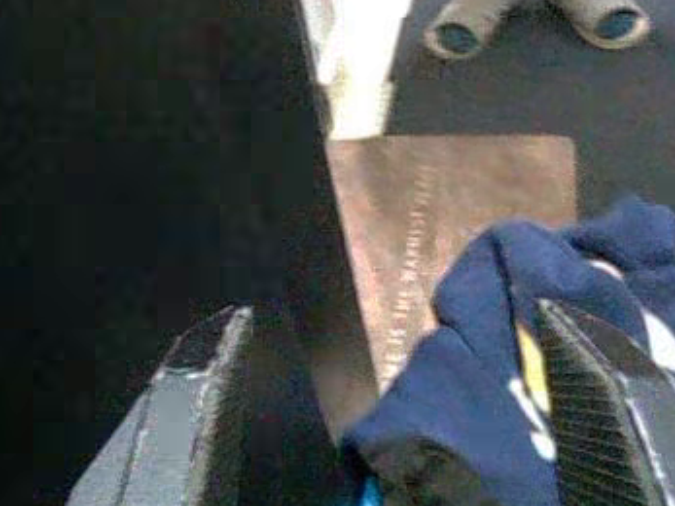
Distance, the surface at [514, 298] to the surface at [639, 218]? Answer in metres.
approximately 0.065 metres
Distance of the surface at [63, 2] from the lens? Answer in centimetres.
approximately 13.6 centimetres
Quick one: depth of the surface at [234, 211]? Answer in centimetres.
approximately 21.6 centimetres
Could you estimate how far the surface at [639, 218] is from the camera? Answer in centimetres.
approximately 34.6 centimetres
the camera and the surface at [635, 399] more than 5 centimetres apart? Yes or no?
yes
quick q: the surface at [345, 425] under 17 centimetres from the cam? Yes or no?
no
